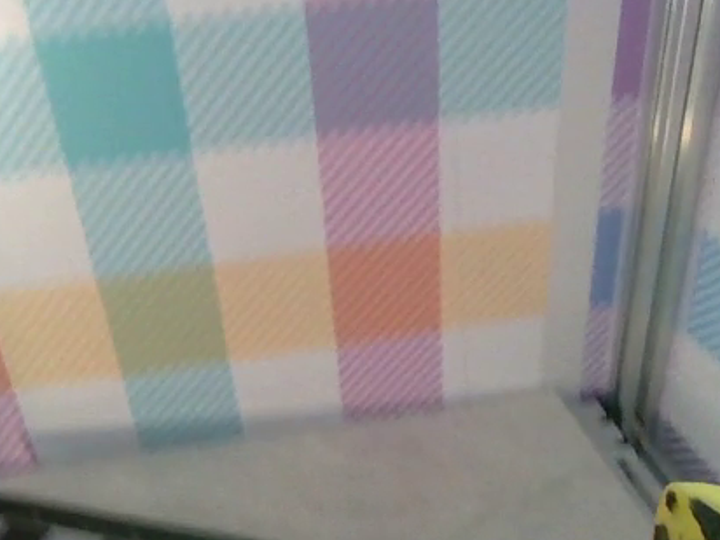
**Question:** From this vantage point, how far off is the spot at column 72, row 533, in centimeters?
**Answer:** It's about 44.7 centimeters away.

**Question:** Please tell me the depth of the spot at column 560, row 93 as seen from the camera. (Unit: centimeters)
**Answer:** It's roughly 50.5 centimeters from the lens.

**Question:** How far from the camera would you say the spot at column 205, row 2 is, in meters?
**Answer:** 0.430 meters from the camera.

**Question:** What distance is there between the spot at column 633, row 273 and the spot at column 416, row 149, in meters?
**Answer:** Around 0.210 meters.

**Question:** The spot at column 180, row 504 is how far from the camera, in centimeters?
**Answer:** Roughly 52.1 centimeters from the viewpoint.

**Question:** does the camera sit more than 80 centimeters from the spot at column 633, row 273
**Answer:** No.

